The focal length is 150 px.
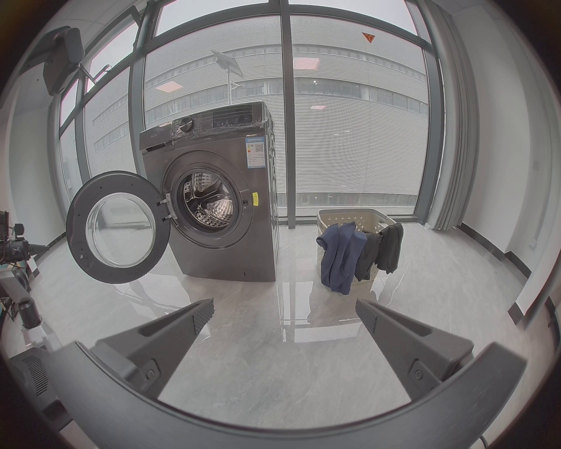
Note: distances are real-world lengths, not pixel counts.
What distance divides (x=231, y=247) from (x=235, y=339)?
410 millimetres

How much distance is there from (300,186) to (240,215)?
0.849 meters

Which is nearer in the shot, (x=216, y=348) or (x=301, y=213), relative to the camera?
(x=216, y=348)

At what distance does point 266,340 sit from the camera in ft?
1.711

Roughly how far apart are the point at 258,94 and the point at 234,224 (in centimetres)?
107.9

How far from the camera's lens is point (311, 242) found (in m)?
1.147

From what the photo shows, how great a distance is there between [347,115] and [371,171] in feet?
1.794

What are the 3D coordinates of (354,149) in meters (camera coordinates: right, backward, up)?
(0.645, -1.173, 0.658)

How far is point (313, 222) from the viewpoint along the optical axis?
1404 mm

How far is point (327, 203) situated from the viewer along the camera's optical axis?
1.408 meters

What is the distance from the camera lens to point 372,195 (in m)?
1.359

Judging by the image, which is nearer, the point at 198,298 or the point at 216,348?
the point at 216,348

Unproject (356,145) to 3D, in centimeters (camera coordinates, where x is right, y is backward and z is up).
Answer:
(65.5, -115.7, 68.7)

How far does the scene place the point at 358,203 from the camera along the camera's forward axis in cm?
140.3

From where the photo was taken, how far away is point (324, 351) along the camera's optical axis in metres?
0.462

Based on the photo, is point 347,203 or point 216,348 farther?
point 347,203

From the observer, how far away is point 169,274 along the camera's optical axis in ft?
2.777

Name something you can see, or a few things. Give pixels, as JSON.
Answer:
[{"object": "basket", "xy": [354, 219]}]
